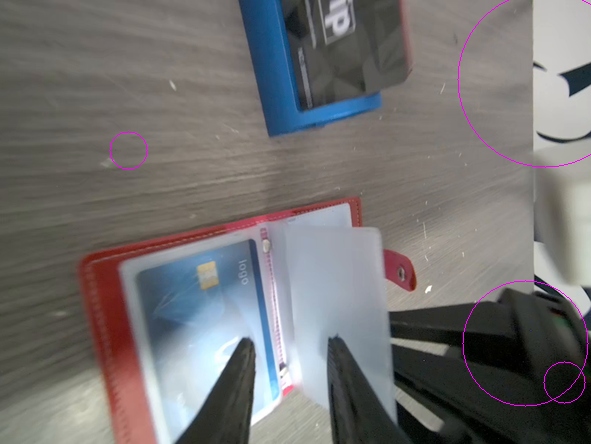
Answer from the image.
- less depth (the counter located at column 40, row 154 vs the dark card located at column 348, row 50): the counter
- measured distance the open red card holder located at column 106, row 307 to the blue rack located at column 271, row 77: 0.124m
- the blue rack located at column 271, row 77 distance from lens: 0.125m
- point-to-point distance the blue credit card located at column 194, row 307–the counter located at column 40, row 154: 0.082m
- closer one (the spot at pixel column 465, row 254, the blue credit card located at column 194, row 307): the blue credit card located at column 194, row 307
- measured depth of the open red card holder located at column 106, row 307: 0.099m
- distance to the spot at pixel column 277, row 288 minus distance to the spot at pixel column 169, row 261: 0.032m
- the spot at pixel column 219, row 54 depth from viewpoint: 0.120m
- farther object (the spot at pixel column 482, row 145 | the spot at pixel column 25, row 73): the spot at pixel column 482, row 145
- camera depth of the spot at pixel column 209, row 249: 0.121m
